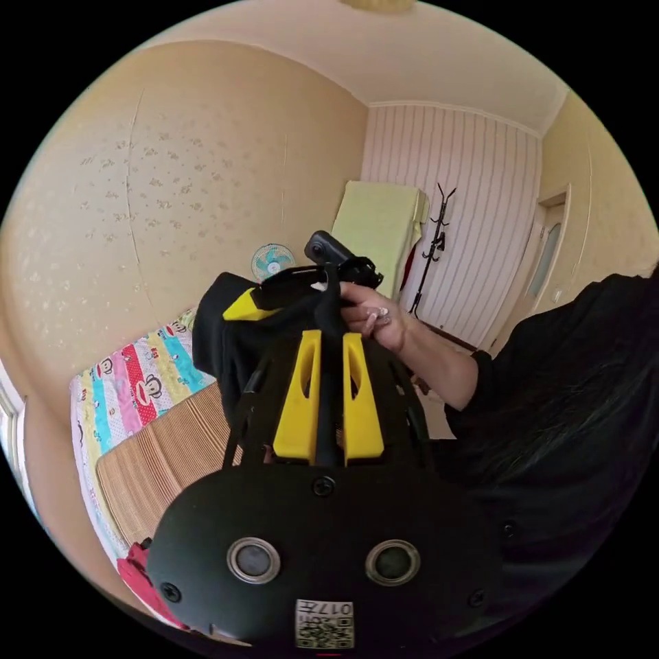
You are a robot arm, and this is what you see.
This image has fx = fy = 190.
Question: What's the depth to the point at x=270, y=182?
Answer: 1.32m

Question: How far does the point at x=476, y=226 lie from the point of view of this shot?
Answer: 1.45m

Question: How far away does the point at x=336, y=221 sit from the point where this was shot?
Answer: 2.11m

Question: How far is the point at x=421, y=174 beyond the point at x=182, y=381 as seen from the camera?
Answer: 0.65m

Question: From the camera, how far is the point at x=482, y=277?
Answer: 1.66m

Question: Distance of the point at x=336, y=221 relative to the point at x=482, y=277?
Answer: 1.80m

